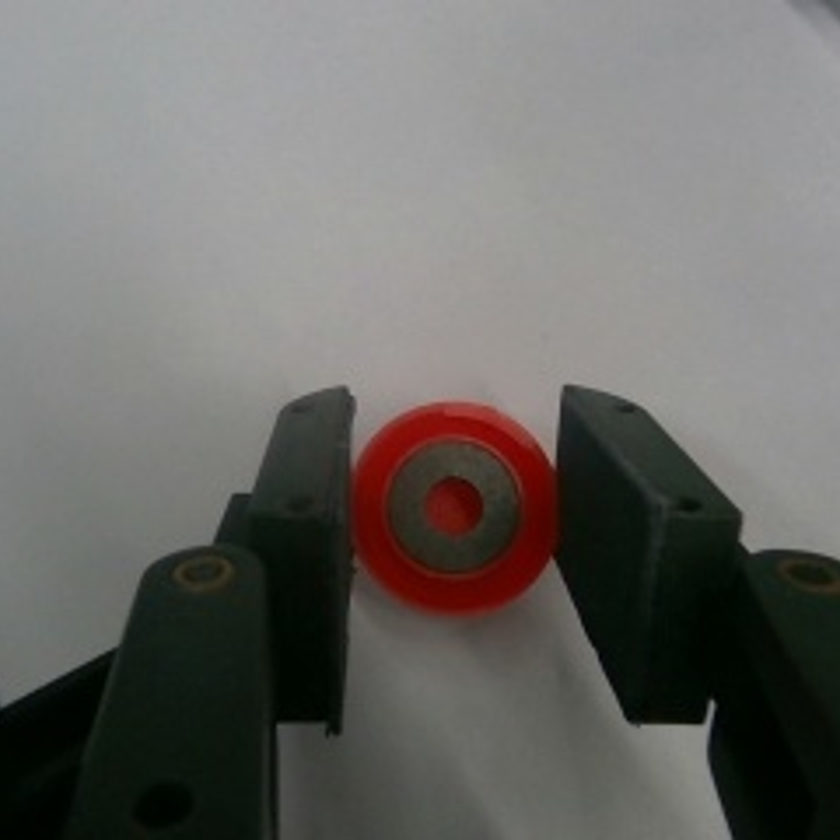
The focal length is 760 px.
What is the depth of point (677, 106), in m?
0.136
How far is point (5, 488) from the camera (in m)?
0.126
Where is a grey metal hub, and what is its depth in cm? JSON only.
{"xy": [449, 551], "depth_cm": 9.2}
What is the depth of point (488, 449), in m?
0.093
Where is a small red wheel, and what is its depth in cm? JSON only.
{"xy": [453, 477], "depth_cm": 9.3}
